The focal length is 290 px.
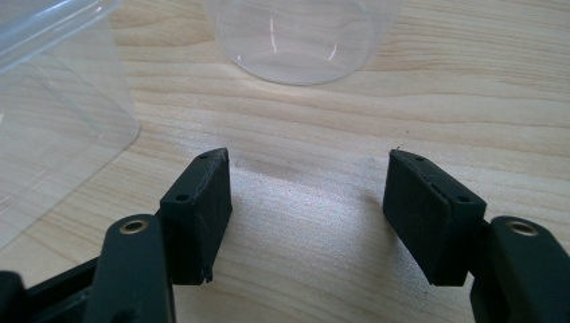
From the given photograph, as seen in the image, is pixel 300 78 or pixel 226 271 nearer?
pixel 226 271

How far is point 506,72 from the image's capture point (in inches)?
5.73

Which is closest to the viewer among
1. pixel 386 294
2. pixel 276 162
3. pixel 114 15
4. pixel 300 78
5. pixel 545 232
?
pixel 545 232

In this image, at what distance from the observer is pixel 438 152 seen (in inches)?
4.77

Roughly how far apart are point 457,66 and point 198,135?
0.131 meters

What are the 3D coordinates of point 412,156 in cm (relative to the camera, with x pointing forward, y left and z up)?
(8.9, -3.9, 0.1)

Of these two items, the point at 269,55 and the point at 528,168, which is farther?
the point at 269,55

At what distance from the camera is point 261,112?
0.424 ft

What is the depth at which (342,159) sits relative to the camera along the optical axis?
4.67 inches

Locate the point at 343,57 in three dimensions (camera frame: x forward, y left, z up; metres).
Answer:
(0.147, -0.030, 0.053)

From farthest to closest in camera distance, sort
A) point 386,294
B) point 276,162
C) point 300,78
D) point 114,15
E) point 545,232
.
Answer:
point 114,15 → point 300,78 → point 276,162 → point 386,294 → point 545,232

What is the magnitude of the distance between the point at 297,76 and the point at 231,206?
0.071 m

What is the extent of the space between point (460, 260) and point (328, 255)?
42 mm

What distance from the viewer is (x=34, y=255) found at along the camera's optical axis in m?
0.098

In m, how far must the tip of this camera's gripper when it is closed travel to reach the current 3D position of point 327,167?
0.010

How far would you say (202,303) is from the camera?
0.302ft

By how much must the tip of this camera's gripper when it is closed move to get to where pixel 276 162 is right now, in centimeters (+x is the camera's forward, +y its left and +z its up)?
(0.5, 1.2, 0.6)

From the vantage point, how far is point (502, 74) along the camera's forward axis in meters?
0.144

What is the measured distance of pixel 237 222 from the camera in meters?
0.105

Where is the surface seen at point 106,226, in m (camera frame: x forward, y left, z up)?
(0.103, 0.063, -0.023)

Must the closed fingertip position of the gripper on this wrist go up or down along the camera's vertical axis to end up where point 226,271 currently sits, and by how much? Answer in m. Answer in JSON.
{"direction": "down", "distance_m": 0.030}

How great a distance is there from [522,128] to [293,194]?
0.351ft

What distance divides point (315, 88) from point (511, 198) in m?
0.091

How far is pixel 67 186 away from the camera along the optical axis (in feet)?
0.360

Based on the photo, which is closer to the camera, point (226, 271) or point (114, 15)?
point (226, 271)

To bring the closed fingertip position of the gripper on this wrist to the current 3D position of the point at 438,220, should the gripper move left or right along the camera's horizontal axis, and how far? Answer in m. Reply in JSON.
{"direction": "right", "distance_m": 0.027}

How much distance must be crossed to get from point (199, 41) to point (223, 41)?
1.3 cm
